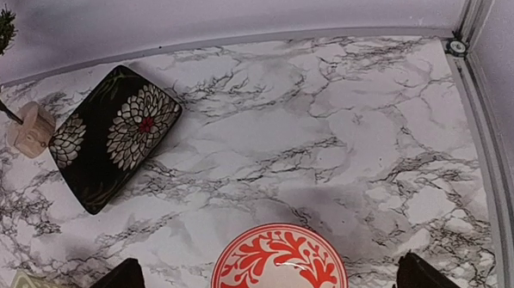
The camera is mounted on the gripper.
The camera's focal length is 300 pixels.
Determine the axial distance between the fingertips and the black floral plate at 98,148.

0.279 meters

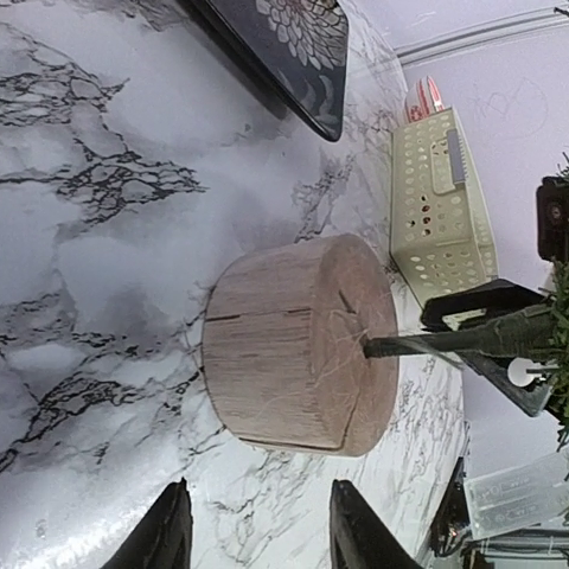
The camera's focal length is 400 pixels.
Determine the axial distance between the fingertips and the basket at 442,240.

0.247 meters

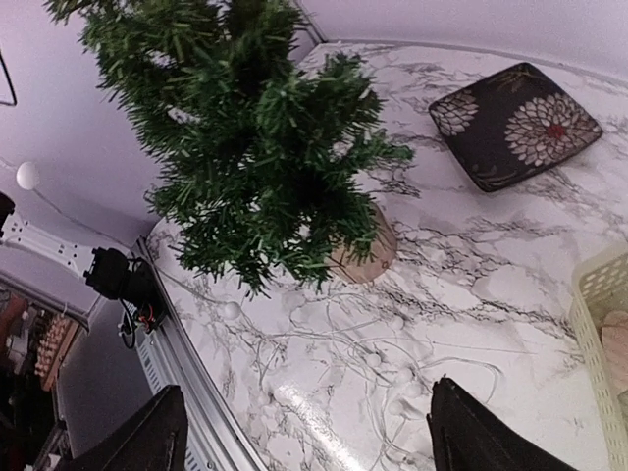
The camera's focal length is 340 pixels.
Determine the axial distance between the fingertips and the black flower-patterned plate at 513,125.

0.344 meters

